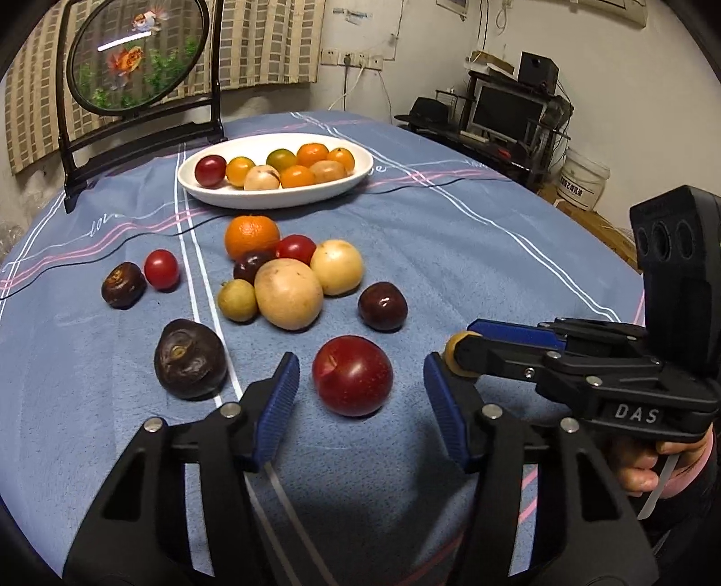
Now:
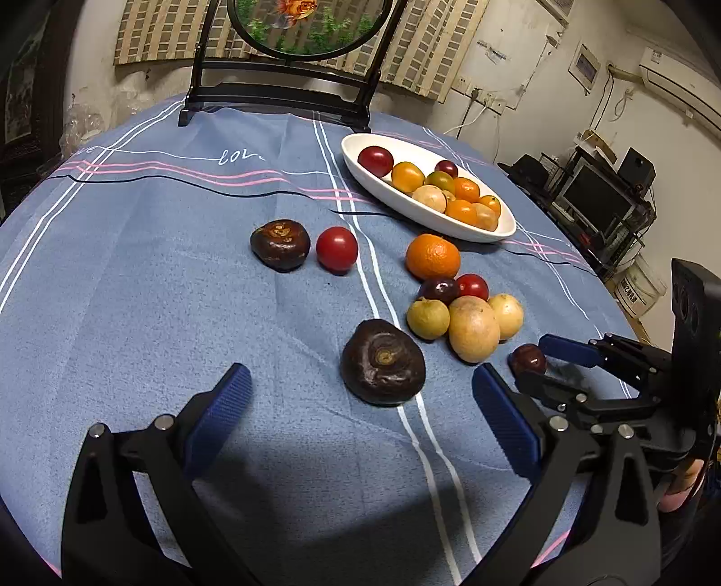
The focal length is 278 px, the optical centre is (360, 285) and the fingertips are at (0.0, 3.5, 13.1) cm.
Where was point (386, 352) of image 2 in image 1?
[179, 348]
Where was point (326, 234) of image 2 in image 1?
[148, 261]
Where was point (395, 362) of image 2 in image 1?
[191, 354]
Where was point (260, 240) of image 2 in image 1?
[105, 289]
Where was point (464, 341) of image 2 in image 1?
[268, 310]
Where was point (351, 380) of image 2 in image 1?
[160, 381]
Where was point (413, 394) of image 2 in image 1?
[223, 381]
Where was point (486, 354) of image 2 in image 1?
[303, 315]
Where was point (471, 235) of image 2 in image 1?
[313, 196]
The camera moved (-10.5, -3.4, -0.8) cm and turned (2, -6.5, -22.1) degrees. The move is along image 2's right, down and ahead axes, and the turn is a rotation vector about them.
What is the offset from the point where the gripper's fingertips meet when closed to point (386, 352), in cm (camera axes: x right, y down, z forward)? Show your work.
Match in image 1: (179, 348)
Lens distortion: too large to triangulate
Estimated depth: about 14.2 cm
Right of the camera = (x - centre x) * depth / focal length = (386 - 360) * 14.2 / 278 = 1.3 cm
Down from the camera = (y - centre y) * depth / focal length = (352 - 285) * 14.2 / 278 = 3.4 cm
Offset = (right, down, depth) - fingertips = (1.3, 3.4, 14.2) - (0.0, 3.5, 13.1) = (1.3, -0.1, 1.1) cm
Between the fingers? maybe
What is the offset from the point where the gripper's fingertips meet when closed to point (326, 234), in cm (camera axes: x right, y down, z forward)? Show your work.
Match in image 1: (148, 261)
Lens distortion: too large to triangulate
Estimated depth: about 19.3 cm
Right of the camera = (x - centre x) * depth / focal length = (326 - 360) * 19.3 / 278 = -2.4 cm
Down from the camera = (y - centre y) * depth / focal length = (234 - 285) * 19.3 / 278 = -3.5 cm
Offset = (right, down, depth) - fingertips = (-2.4, -3.5, 19.3) - (0.0, 3.5, 13.1) = (-2.4, -7.0, 6.2) cm
Between the fingers? no
